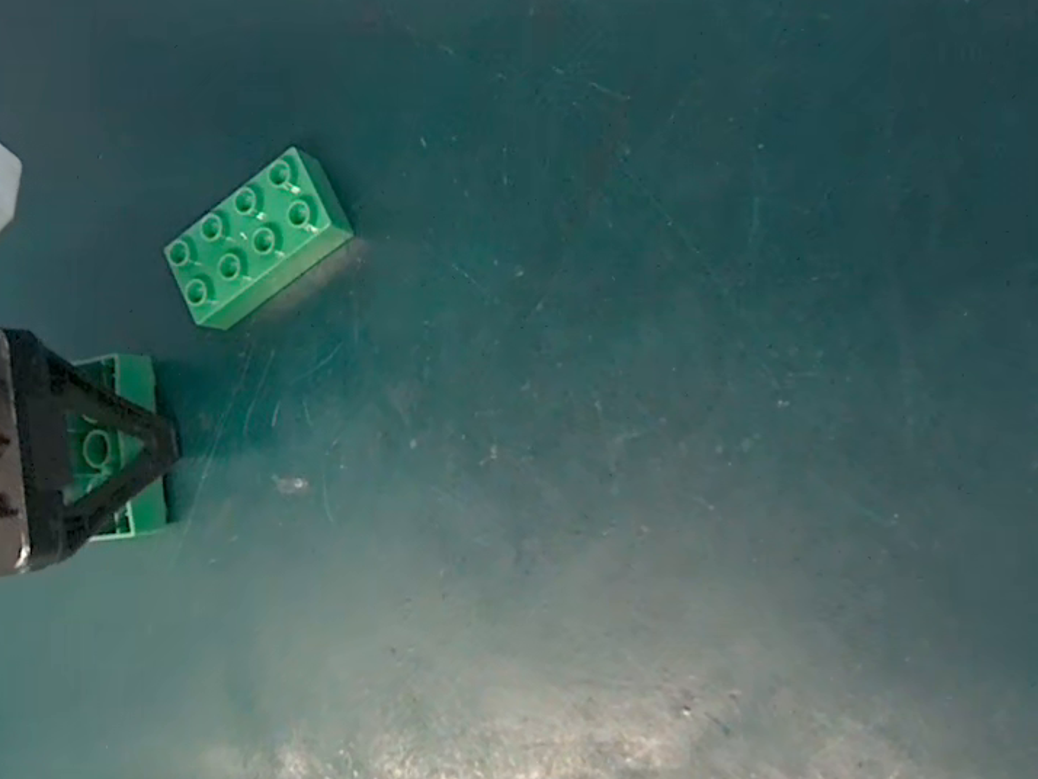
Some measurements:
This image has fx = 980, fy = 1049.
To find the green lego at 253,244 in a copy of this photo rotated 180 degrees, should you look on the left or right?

Right.

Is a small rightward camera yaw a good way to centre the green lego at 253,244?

No.

